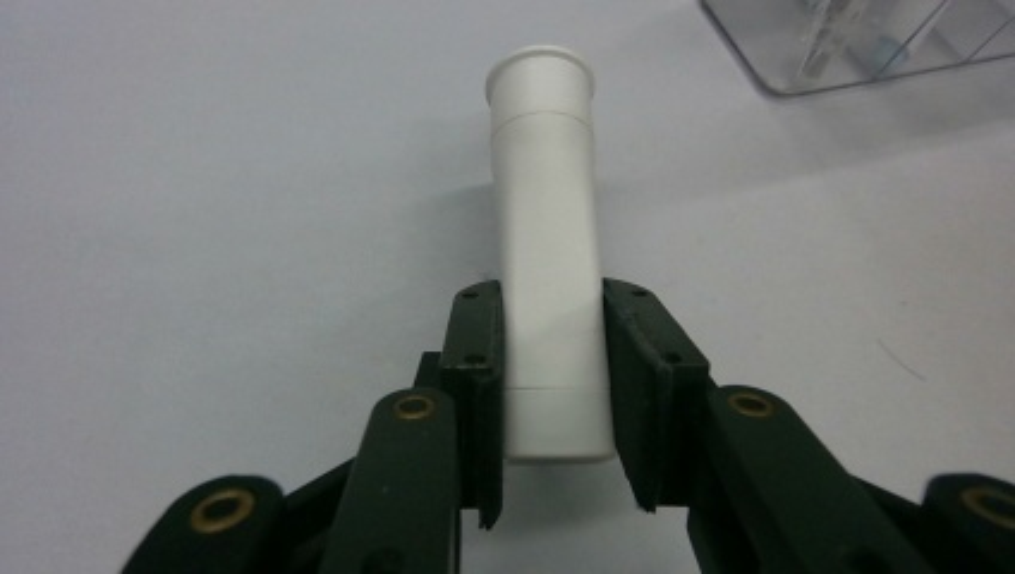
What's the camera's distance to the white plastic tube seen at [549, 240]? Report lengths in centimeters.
8.6

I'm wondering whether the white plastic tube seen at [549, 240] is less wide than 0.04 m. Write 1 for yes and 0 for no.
1

